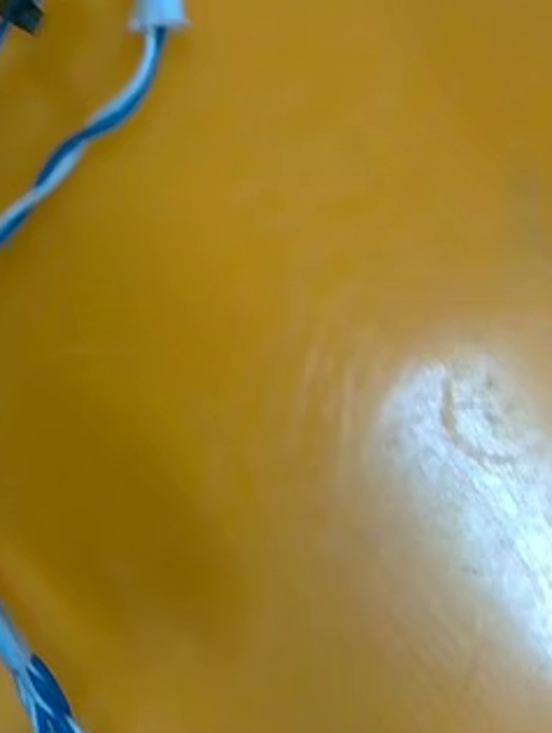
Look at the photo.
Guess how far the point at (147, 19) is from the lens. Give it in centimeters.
10.4
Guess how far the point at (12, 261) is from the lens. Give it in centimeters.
11.1
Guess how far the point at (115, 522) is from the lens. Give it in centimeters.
12.3
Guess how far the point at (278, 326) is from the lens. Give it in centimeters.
12.0
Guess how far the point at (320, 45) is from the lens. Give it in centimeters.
11.1
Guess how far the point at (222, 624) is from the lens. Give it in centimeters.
13.1
